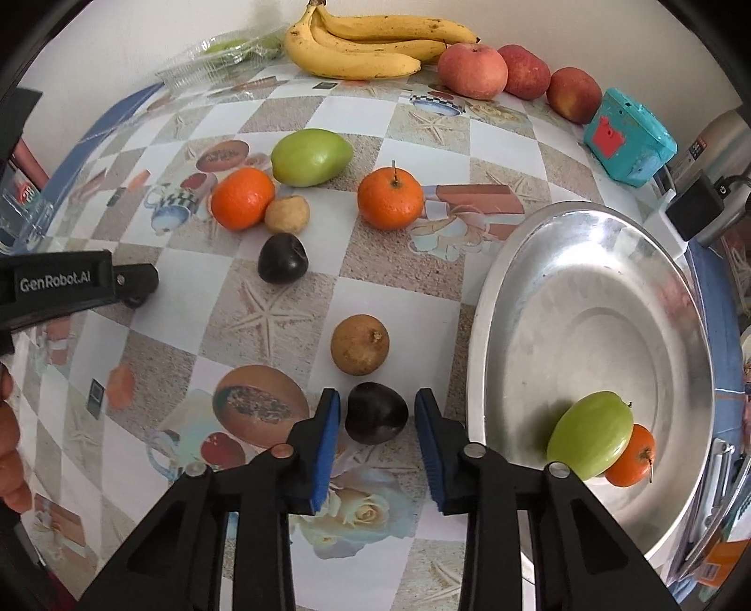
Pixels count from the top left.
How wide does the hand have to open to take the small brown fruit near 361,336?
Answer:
25mm.
